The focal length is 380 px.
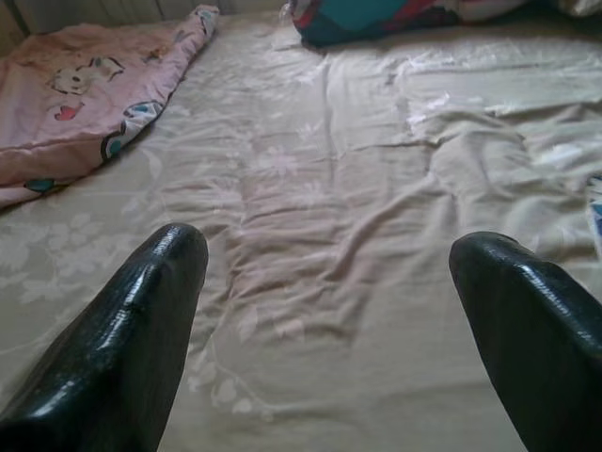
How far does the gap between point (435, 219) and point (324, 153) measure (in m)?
0.220

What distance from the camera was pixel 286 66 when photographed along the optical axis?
89.5 cm

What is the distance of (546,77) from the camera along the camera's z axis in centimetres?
70.8

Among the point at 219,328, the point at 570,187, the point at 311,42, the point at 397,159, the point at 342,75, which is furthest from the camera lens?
the point at 311,42

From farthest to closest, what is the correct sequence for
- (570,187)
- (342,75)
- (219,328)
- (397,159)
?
(342,75) → (397,159) → (570,187) → (219,328)

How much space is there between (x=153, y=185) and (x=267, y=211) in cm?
19.9

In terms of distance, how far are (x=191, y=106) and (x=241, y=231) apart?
426mm

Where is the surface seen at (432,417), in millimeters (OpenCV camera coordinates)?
(104, 151, 297)

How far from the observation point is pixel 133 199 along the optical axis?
1.845ft

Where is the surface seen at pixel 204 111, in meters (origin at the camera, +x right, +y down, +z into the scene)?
(-0.195, -0.232, 0.766)

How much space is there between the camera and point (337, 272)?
41.8cm

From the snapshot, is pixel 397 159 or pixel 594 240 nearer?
pixel 594 240

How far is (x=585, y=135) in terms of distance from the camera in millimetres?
565

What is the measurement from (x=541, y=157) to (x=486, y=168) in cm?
8.5

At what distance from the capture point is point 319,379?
33.1 cm

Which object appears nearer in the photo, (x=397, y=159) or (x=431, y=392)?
(x=431, y=392)

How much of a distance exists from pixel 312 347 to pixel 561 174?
1.345ft

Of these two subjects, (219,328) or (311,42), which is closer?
(219,328)

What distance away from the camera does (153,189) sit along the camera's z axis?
22.71 inches

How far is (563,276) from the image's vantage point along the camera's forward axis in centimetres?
7.0

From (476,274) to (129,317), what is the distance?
2.92 inches

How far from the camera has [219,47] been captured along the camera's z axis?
3.453 feet

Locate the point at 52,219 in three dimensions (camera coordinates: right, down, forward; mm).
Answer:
(-355, -10, 539)
